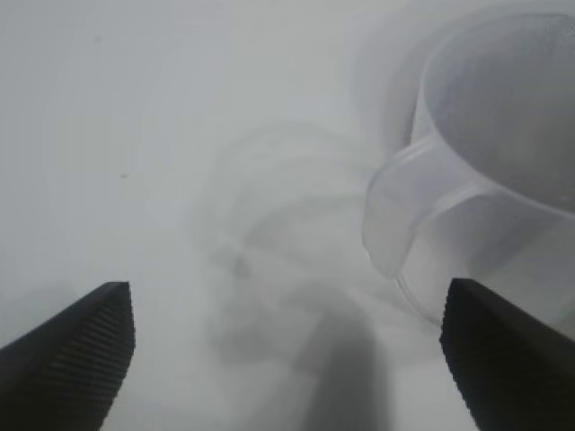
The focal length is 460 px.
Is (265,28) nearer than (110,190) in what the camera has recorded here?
No

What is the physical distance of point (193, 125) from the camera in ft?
0.762

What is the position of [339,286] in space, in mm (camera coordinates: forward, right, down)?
(173, 17, 31)

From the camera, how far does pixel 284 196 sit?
0.201 meters

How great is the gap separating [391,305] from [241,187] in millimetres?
82

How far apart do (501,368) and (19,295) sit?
169 mm

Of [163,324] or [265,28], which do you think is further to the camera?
[265,28]

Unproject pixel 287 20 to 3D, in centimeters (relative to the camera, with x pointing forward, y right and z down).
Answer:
(28.6, -0.4, -11.3)

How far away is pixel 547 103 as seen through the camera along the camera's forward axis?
21.1 centimetres

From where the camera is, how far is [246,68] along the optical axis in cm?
25.9

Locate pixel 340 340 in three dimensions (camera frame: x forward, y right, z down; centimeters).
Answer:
(16.1, 1.6, 4.7)

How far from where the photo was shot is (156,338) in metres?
0.165

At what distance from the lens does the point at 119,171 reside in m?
0.215

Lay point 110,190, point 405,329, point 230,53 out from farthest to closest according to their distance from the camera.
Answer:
point 230,53 > point 110,190 > point 405,329

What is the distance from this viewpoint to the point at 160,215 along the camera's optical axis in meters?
0.199

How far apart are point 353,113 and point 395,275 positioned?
0.093 metres

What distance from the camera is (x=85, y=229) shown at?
0.644 ft

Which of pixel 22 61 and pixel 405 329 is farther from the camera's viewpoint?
pixel 22 61

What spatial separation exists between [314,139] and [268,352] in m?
0.104

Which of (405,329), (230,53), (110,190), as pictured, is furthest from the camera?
(230,53)

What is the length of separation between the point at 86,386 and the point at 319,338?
82 millimetres

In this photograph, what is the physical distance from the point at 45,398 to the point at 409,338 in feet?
0.376

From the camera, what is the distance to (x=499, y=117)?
214 mm
